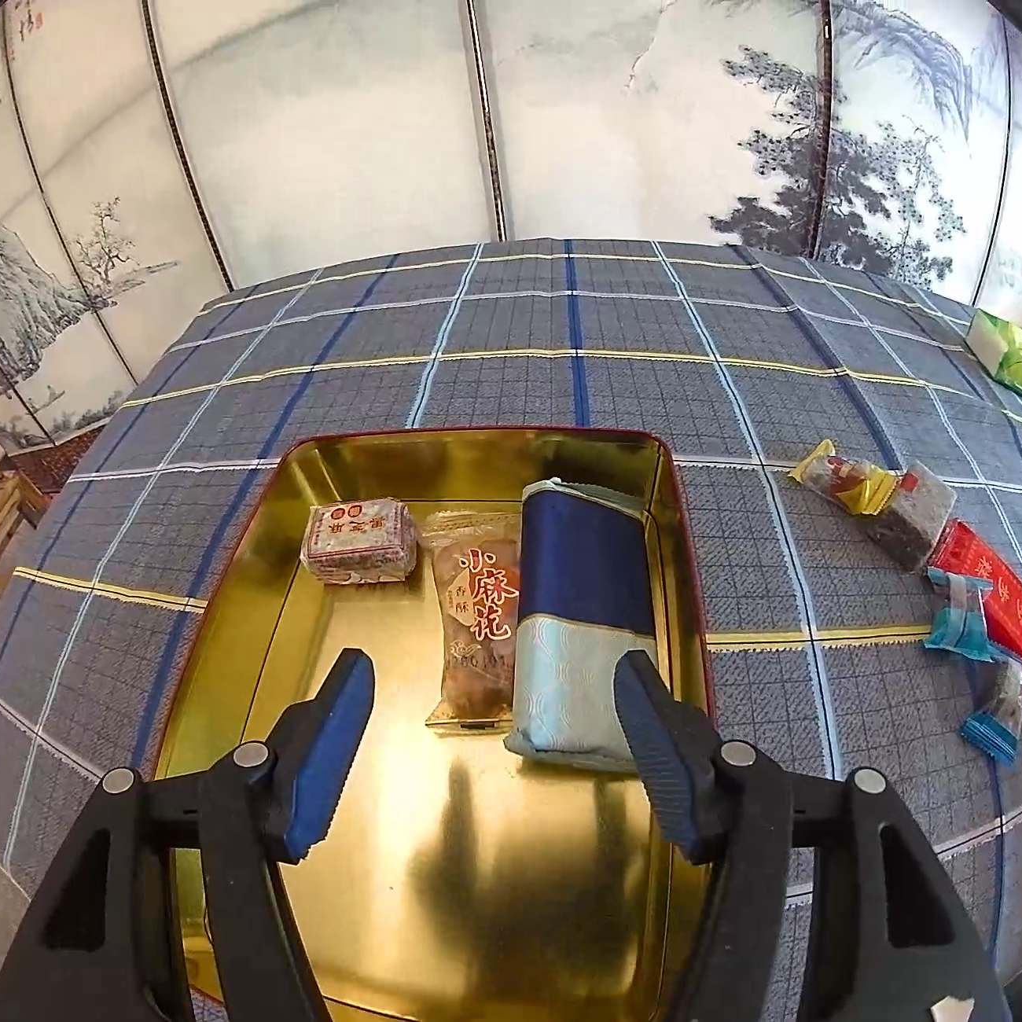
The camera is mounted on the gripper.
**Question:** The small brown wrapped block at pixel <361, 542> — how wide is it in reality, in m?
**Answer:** approx. 0.039 m

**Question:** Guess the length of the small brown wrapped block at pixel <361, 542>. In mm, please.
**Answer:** approx. 55 mm

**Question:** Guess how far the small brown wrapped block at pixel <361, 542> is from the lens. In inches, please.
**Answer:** approx. 8.2 in

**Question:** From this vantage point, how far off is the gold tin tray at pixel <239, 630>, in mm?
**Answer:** approx. 182 mm

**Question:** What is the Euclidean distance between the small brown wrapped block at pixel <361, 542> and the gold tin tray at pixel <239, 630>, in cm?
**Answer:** approx. 6.7 cm

